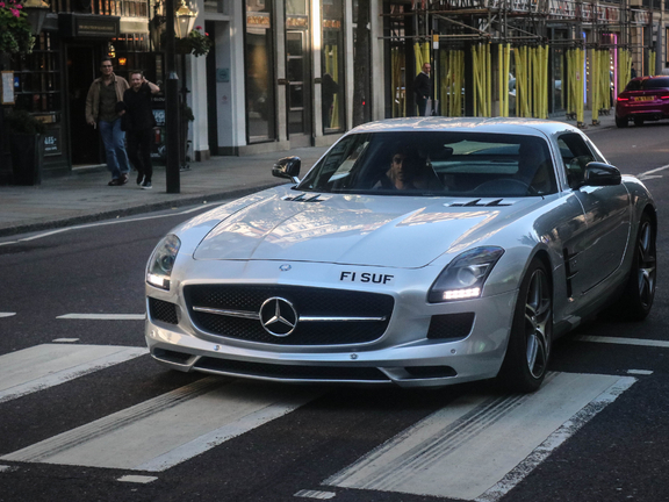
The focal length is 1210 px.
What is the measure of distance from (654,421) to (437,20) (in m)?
33.7

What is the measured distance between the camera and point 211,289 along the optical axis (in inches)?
229

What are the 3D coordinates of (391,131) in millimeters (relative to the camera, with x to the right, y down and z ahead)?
(351, -726, 7359)

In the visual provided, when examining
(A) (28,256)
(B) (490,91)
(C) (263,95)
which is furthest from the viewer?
(B) (490,91)

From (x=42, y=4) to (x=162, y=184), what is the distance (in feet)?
11.7

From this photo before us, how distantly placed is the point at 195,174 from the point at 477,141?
15.3 meters

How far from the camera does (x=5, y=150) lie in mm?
19984

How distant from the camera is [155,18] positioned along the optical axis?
24047 mm

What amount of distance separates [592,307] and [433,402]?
5.55 feet

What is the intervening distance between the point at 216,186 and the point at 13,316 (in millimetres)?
10956

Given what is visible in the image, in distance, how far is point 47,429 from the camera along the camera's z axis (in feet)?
17.9

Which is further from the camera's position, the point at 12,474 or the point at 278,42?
the point at 278,42

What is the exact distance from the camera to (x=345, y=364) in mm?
5539

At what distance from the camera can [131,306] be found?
29.4ft

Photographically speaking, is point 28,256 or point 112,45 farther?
point 112,45

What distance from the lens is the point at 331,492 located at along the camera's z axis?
448 cm

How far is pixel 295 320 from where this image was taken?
5.59m

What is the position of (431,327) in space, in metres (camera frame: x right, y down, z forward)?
(0.44, 0.35, 5.52)

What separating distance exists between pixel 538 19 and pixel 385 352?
37.1m

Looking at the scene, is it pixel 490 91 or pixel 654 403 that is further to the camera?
pixel 490 91

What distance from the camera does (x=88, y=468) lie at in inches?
189

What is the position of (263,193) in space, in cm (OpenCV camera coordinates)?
(-43, -35, 732)

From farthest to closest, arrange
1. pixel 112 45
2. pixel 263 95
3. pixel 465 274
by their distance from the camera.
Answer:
1. pixel 263 95
2. pixel 112 45
3. pixel 465 274
